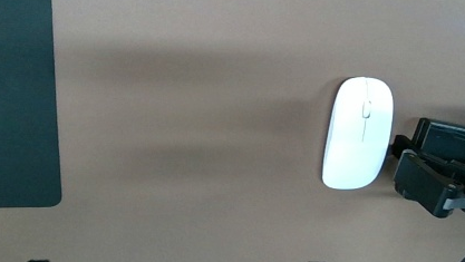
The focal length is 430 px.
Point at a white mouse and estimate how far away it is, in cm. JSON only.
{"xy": [362, 112], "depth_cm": 38.8}
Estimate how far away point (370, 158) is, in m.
0.41
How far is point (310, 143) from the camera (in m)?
0.41
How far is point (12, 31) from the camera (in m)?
0.34
